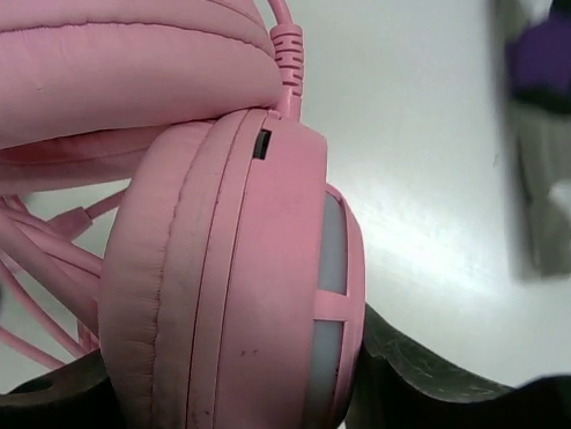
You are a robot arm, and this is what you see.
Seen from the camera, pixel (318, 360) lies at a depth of 3.5 inches.
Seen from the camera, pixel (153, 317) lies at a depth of 3.1 inches.
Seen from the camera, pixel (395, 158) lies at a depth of 14.0 inches.
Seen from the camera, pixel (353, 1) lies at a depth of 15.0 inches.
